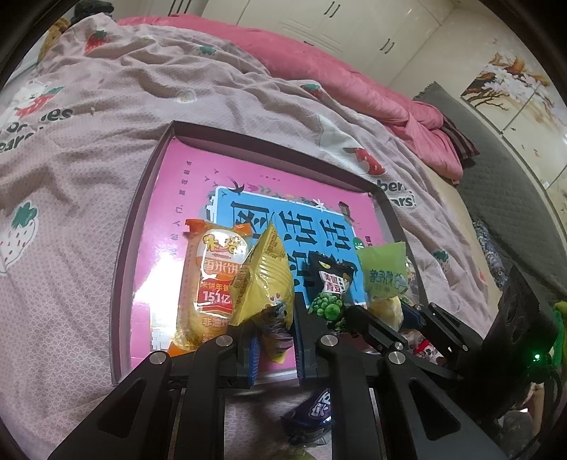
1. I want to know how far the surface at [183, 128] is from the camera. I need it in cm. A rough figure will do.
18
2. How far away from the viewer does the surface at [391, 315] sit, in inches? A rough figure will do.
6
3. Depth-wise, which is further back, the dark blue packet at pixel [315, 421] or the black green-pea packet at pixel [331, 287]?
black green-pea packet
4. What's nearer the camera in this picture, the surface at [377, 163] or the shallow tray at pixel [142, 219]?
shallow tray at pixel [142, 219]
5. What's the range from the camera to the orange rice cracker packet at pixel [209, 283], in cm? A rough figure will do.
12
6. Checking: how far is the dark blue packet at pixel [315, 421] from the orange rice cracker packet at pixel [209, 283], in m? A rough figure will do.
0.11
